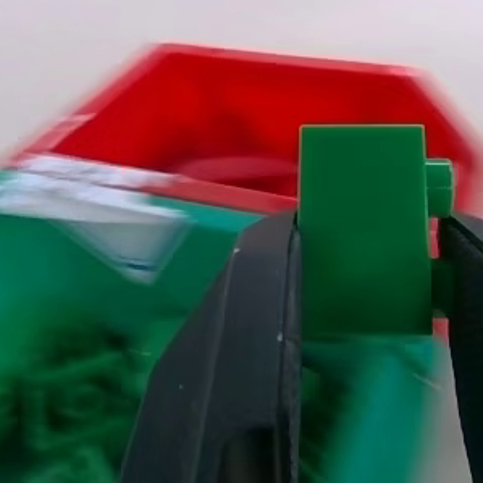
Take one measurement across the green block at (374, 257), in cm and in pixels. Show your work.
True size ≈ 3.1 cm
Edge pixels: (374, 125), (374, 333)
Apparent size = 333 - 125 = 208 px
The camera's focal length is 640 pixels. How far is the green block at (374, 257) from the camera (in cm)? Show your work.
Depth = focal length × true size / apparent size = 640 × 3.1 / 208 = 9.5 cm
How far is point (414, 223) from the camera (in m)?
0.092
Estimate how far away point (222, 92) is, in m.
0.331
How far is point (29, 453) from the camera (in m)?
0.210
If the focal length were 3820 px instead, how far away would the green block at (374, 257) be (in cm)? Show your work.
Depth = focal length × true size / apparent size = 3820 × 3.1 / 208 = 56.9 cm
